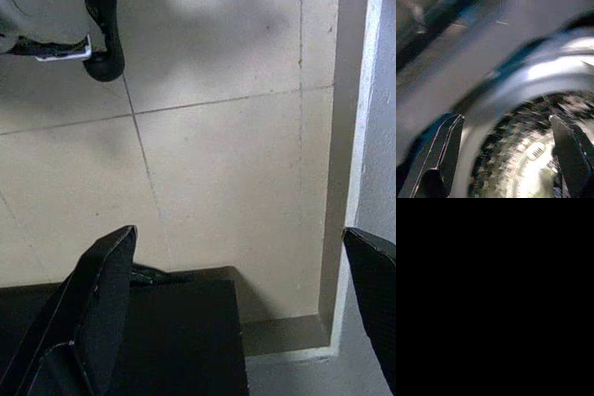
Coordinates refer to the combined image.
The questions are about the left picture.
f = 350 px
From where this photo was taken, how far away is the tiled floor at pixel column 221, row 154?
Approximately 0.628 meters.
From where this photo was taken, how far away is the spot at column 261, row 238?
Approximately 0.712 meters.
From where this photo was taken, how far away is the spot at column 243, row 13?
Approximately 0.523 meters.
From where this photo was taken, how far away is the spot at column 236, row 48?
Approximately 0.547 meters.
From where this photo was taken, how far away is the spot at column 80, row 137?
Approximately 0.613 meters.
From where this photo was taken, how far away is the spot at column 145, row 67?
Approximately 0.560 meters.
